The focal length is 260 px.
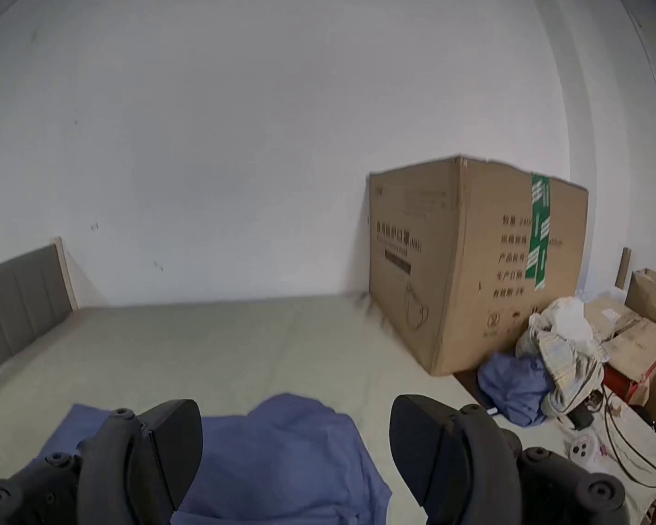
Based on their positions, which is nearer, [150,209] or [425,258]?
[425,258]

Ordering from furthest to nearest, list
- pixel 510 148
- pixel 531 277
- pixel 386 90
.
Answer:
pixel 510 148
pixel 386 90
pixel 531 277

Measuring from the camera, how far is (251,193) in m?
1.00

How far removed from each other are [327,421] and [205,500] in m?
0.25

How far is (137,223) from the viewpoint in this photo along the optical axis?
3.079ft

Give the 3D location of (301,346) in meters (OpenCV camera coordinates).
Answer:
(-0.073, 0.238, 0.719)

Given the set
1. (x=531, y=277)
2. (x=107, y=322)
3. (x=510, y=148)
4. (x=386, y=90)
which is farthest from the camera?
(x=510, y=148)

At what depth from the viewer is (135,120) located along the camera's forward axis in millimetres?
827

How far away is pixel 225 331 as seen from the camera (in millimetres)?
795

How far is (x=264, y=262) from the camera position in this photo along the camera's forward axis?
107.2cm

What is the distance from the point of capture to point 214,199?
3.208 ft

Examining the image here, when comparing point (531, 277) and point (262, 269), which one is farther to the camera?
point (262, 269)

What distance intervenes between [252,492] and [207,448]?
121mm

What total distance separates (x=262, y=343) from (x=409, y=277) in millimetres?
466

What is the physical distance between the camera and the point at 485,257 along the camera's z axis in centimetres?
51.1

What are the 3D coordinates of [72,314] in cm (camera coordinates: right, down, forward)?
(-124.7, 23.1, 85.5)

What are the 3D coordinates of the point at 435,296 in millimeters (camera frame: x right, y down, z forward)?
(254, 77, 590)

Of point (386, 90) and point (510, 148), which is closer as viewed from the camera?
point (386, 90)

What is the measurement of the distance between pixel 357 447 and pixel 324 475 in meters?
0.07

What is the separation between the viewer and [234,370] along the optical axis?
596 millimetres

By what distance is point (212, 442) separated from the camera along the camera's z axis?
1.193ft

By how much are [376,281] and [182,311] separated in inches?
31.42

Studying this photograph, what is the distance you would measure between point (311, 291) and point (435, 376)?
2.197 feet
